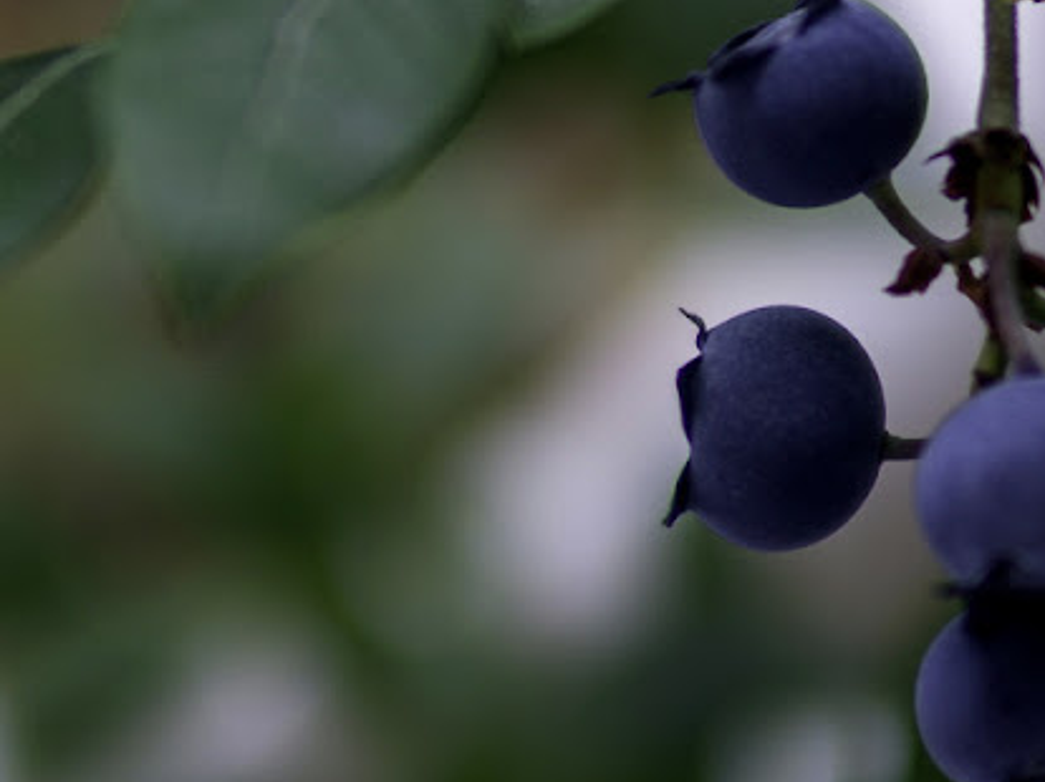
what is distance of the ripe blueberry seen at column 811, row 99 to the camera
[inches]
5.8 in
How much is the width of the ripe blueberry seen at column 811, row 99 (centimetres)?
1.3 cm
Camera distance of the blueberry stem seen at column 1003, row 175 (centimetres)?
14.6 cm
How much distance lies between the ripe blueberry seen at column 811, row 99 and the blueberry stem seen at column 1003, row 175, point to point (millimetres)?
11 mm
